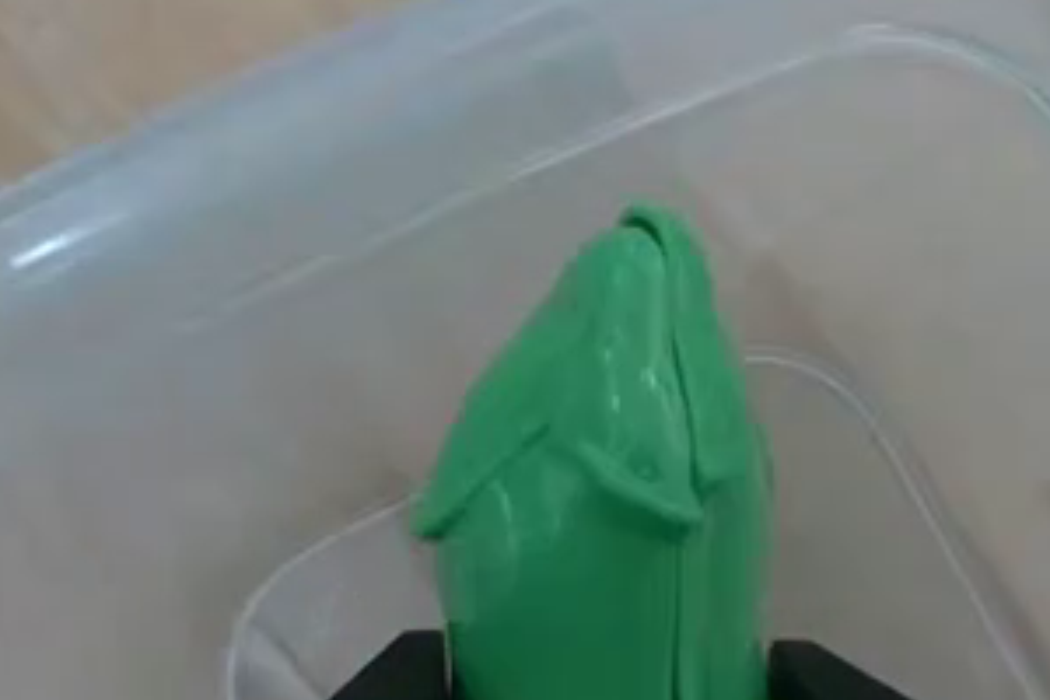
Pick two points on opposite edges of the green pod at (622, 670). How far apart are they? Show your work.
Real size ~ 2.5 cm
Endpoints: (456, 681), (763, 661)
Size in the image = sqrt((763 - 456)**2 + (681 - 661)**2) = 308 px
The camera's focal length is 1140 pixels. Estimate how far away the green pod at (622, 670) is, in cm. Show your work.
Distance from the camera = focal length * real size / size in the image = 1140 * 2.5 / 308 = 9.3 cm
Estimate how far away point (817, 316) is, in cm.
12.2
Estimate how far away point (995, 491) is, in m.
0.119
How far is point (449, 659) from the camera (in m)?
0.097
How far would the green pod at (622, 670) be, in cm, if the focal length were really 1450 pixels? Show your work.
Distance from the camera = focal length * real size / size in the image = 1450 * 2.5 / 308 = 11.8 cm
